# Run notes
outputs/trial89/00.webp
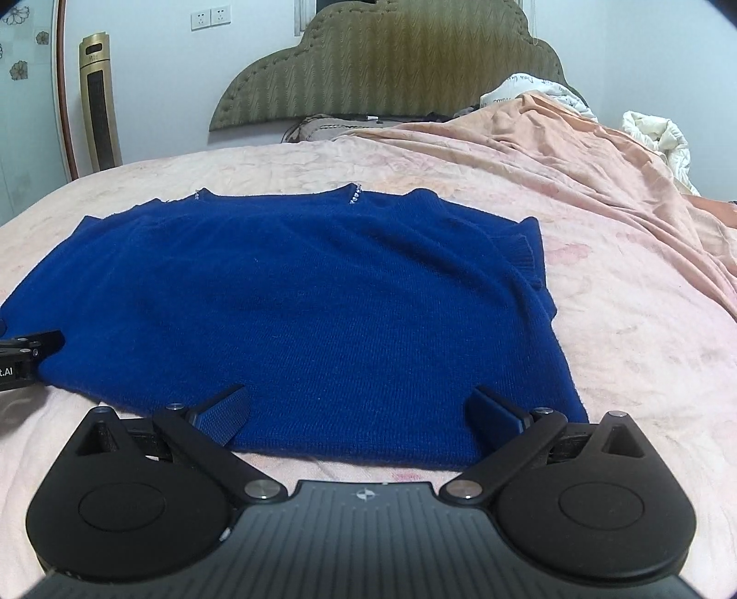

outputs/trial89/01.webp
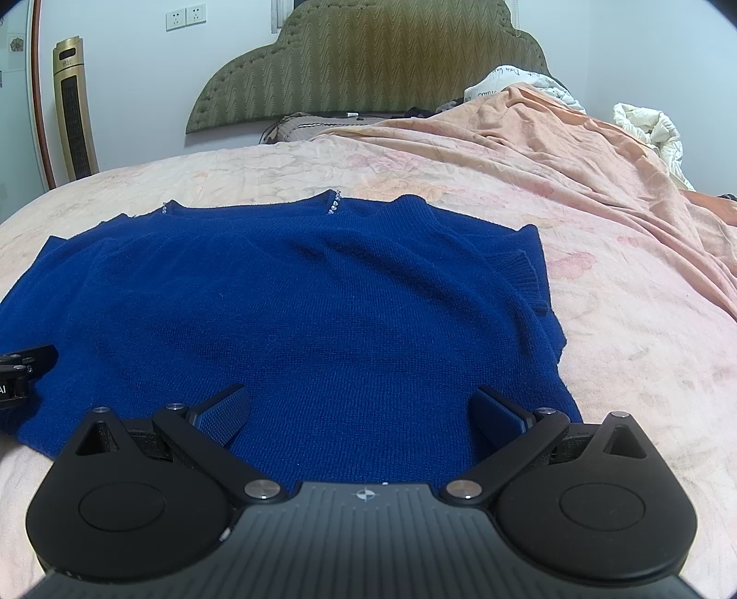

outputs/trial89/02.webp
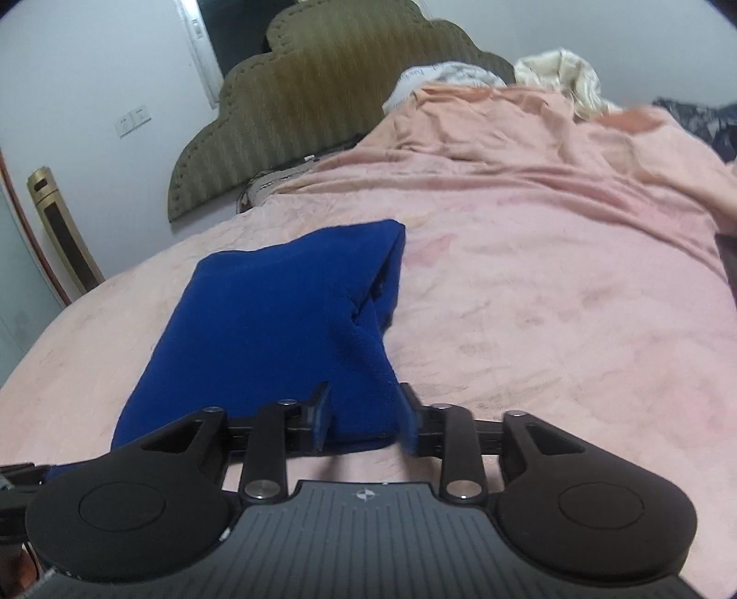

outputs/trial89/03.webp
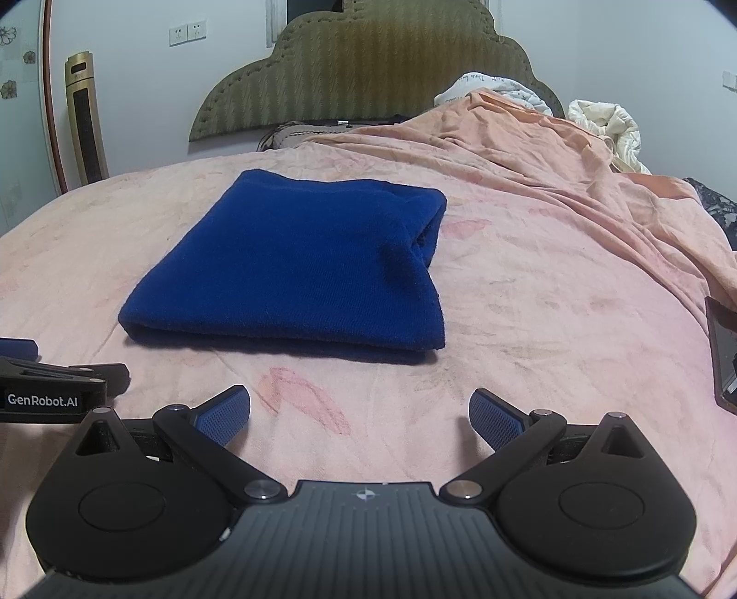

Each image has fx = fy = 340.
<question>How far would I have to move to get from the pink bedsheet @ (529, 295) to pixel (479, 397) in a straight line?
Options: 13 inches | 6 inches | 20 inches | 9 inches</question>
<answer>6 inches</answer>
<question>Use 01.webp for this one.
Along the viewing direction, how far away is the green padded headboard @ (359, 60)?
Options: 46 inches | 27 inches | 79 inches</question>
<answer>46 inches</answer>
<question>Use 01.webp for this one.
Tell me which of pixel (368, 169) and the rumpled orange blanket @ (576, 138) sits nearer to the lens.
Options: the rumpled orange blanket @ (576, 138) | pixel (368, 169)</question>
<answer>pixel (368, 169)</answer>
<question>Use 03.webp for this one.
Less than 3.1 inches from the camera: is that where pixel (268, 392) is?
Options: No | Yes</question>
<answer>No</answer>
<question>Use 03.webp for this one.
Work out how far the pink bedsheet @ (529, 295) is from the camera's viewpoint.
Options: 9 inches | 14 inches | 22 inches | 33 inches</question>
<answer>9 inches</answer>
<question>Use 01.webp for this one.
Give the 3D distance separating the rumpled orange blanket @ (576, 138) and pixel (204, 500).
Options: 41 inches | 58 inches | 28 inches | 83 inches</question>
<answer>28 inches</answer>
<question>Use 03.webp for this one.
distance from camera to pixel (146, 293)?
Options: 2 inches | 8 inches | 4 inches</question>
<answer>8 inches</answer>
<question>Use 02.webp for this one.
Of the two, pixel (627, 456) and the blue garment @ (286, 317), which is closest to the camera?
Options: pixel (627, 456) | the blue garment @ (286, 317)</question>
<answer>pixel (627, 456)</answer>
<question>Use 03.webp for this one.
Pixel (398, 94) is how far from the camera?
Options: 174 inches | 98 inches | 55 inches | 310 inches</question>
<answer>55 inches</answer>
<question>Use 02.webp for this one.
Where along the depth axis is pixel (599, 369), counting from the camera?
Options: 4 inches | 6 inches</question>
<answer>6 inches</answer>
